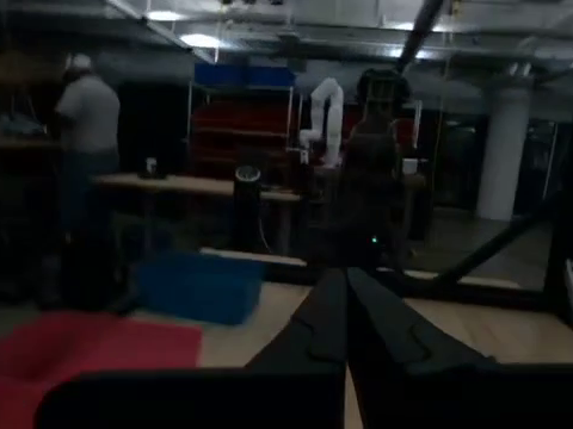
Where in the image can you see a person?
(82, 119)

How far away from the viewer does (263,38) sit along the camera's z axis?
14.397ft

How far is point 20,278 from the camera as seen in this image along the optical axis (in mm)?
2588

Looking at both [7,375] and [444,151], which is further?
[444,151]

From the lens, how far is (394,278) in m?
0.756

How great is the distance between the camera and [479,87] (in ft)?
14.457

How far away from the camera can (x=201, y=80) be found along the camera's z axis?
162.76 inches

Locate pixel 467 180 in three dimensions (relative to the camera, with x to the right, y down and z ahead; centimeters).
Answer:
(218.2, -41.1, 451.8)

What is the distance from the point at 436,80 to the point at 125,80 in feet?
11.282

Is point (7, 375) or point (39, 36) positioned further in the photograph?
point (39, 36)

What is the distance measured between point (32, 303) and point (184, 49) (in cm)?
284.2

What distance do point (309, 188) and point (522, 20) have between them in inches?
123.91

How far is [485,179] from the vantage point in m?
4.506

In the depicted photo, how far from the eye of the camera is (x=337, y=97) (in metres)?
2.819

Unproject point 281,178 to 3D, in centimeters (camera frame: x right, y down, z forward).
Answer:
(-4.6, -35.4, 378.3)

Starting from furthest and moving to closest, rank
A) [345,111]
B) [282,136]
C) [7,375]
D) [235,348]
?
[282,136], [345,111], [235,348], [7,375]

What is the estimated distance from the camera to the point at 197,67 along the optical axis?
411.5cm

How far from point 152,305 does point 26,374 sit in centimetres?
20.9
